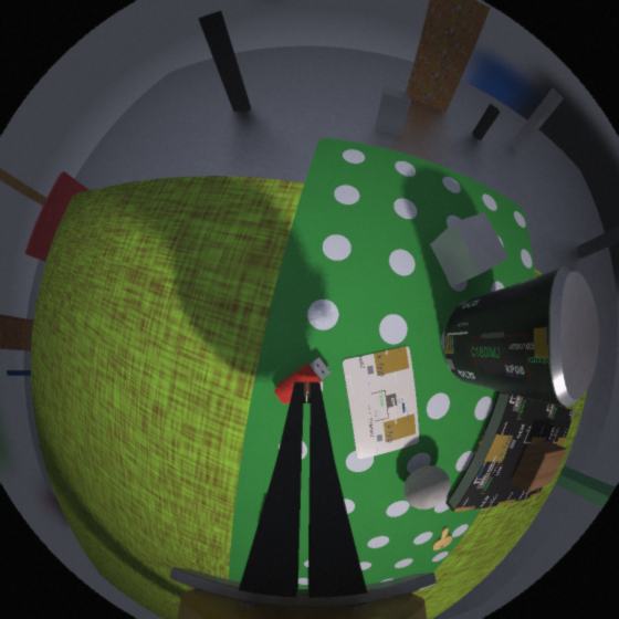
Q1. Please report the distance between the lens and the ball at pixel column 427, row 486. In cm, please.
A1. 11.0 cm

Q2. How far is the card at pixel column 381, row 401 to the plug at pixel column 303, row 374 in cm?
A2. 6.5 cm

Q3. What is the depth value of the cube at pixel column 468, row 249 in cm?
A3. 12.5 cm

